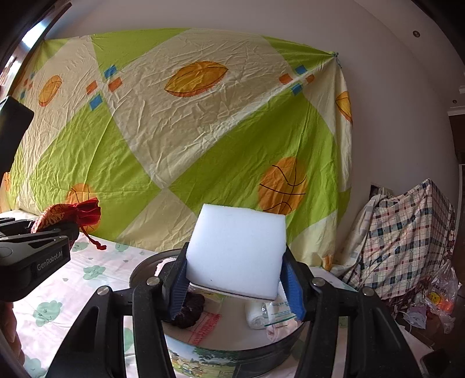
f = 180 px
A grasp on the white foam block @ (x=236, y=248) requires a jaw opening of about 0.055 m.
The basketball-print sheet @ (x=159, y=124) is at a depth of 0.369 m.
